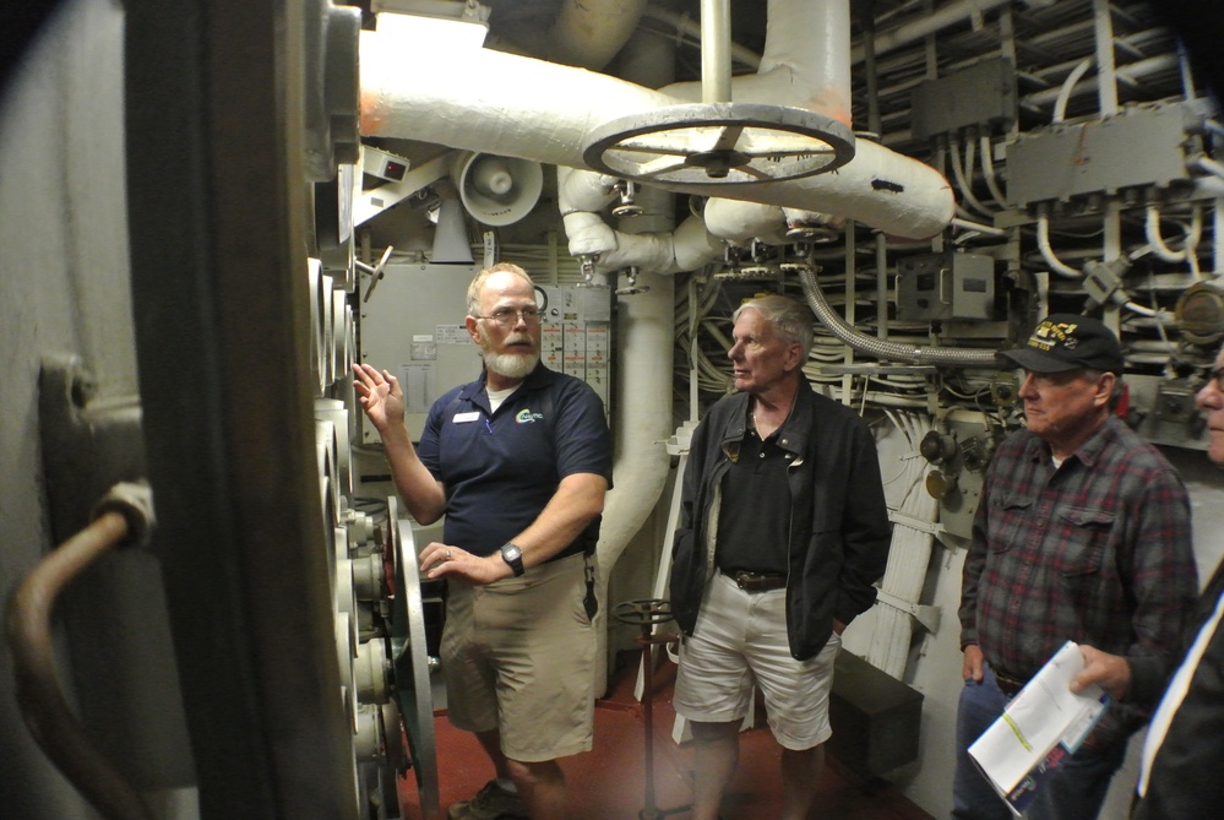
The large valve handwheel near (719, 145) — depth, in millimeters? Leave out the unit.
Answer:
1178
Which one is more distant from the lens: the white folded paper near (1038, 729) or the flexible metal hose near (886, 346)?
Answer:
flexible metal hose
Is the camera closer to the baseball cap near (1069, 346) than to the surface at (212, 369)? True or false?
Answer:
False
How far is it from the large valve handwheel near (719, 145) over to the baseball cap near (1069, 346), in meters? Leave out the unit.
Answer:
0.84
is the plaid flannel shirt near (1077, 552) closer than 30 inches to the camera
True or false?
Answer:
False
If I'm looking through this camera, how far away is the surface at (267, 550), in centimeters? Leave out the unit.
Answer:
50
